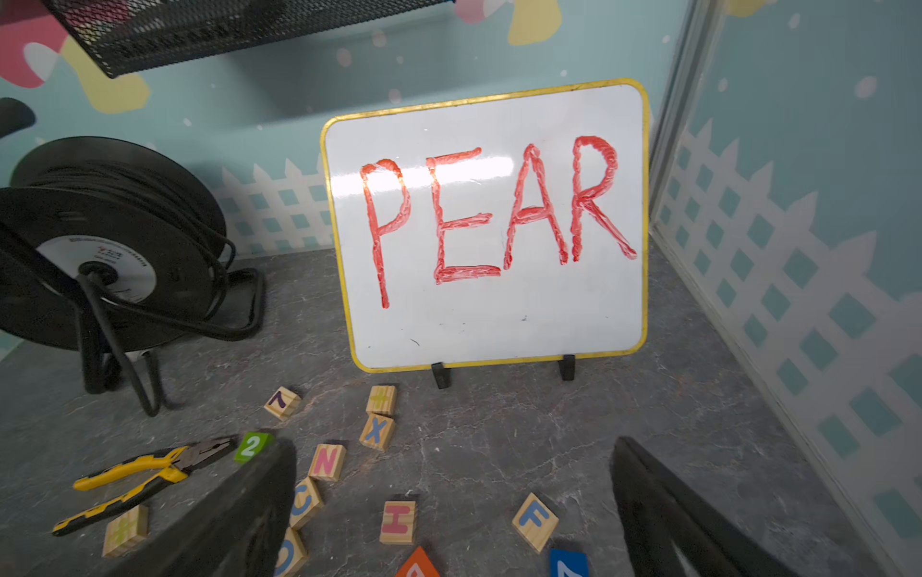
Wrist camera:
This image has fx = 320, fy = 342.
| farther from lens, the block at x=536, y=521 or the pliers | the pliers |
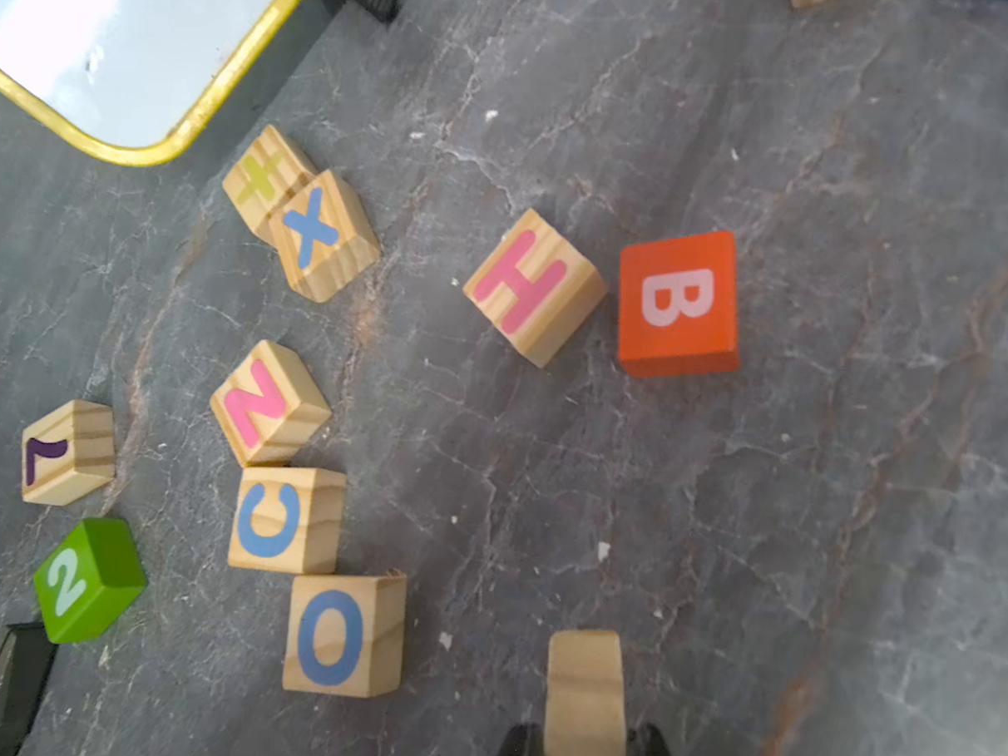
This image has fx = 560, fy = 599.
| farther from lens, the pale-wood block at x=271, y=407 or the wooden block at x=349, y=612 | the pale-wood block |
